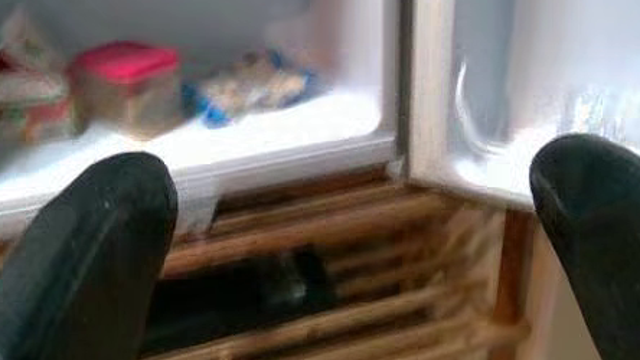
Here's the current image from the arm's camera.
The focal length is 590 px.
how wide would u say the pink-lidded container is
Report lengths in cm. Tell me briefly. -> From the image, the width of the pink-lidded container is estimated at 9.6 cm.
